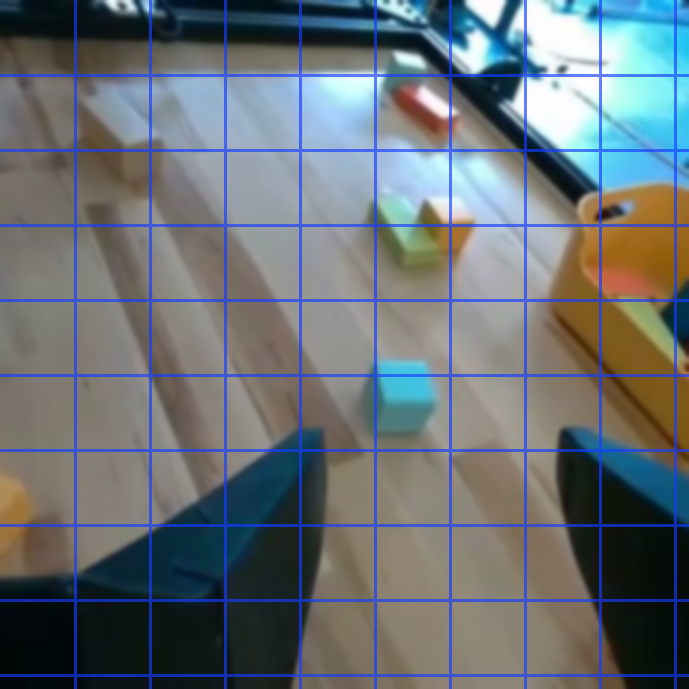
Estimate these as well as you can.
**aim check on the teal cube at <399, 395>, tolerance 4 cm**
no

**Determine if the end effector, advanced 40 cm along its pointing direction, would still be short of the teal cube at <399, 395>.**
no

